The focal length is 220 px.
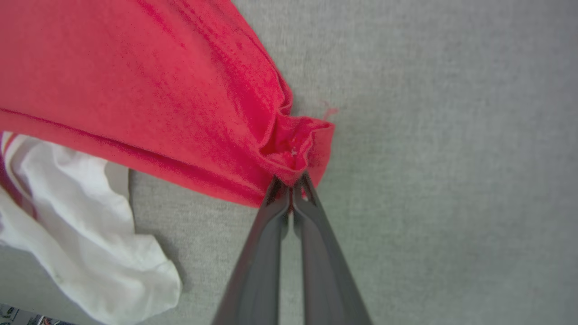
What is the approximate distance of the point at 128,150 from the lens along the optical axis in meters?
0.123

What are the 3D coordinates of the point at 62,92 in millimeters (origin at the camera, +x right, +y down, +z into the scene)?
(-130, -39, 121)

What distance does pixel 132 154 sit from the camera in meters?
0.123

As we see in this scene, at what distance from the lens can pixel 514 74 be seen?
10.9 centimetres

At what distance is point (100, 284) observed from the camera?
0.124 metres

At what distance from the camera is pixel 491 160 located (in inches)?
4.42

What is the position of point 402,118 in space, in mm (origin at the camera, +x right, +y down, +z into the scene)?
(60, -21, 114)

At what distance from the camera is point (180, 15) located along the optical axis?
0.117 m

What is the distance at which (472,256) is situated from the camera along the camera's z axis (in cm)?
11.5

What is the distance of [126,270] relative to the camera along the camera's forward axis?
0.126 metres

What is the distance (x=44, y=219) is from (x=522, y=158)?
0.888 ft

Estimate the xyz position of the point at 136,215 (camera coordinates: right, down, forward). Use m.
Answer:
(-0.090, 0.034, 0.128)

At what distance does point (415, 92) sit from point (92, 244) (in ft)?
0.652

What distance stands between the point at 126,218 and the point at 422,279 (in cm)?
16.9

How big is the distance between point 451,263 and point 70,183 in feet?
0.713

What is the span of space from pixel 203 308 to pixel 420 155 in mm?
149

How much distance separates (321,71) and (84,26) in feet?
0.451

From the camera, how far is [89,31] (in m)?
0.119
